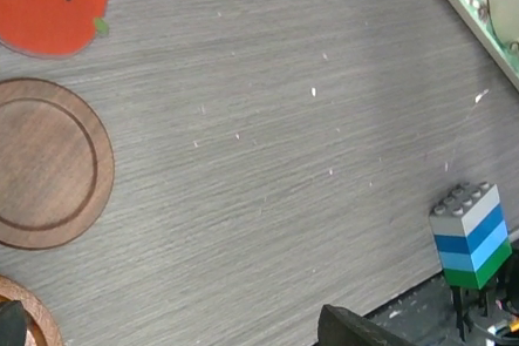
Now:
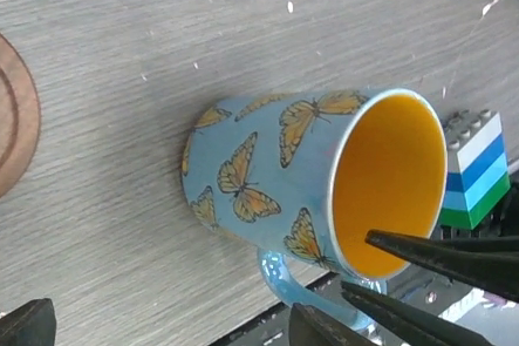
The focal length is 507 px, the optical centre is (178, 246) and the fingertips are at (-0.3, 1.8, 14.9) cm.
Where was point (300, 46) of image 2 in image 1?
[322, 123]
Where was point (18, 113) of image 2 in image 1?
[97, 168]
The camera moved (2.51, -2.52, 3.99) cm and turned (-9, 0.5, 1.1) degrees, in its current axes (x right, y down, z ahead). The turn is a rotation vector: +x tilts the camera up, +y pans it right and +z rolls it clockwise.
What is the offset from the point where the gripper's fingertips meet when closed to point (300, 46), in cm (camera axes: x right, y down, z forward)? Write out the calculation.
Match in image 1: (322, 123)
Lens distortion: small
With the camera's turn undone = (322, 123) rotated by (9, -0.5, -1.1) degrees = (321, 32)
Shift in x = 321 - 300 = 21 px
Pixels from centre = 321 - 178 = 143 px
Depth = (focal length · move right - pixels from centre · move ahead) / shift = (507 · 2.51 - 143 · 3.99) / 21 = (1272.57 - 570.57) / 21 = 702 / 21 = 33.4 cm
Right of the camera = (x - centre x) · depth / focal length = (300 - 178) · 33.4 / 507 = 8.0 cm
Down from the camera = (y - centre y) · depth / focal length = (46 - 246) · 33.4 / 507 = -13.2 cm
Offset = (right, down, depth) - fingertips = (8.0, -13.2, 33.4) - (-0.3, 1.8, 14.9) = (8.3, -15.0, 18.5) cm
Is that point where the fingertips would close? no
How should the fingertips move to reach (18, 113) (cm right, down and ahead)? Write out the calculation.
Match in image 1: (97, 168)
Lens distortion: small
With the camera's turn undone = (97, 168) rotated by (9, -0.5, -1.1) degrees = (87, 85)
Shift in x = 87 - 18 = 69 px
Pixels from centre = 87 - 178 = -91 px
Depth = (focal length · move right - pixels from centre · move ahead) / shift = (507 · 2.51 - (-91) · 3.99) / 69 = (1272.57 - (-363.09)) / 69 = 1635.66 / 69 = 23.7 cm
Right of the camera = (x - centre x) · depth / focal length = (18 - 178) · 23.7 / 507 = -7.5 cm
Down from the camera = (y - centre y) · depth / focal length = (113 - 246) · 23.7 / 507 = -6.2 cm
Offset = (right, down, depth) - fingertips = (-7.5, -6.2, 23.7) - (-0.3, 1.8, 14.9) = (-7.2, -8.0, 8.8) cm
Is that point where the fingertips would close? no
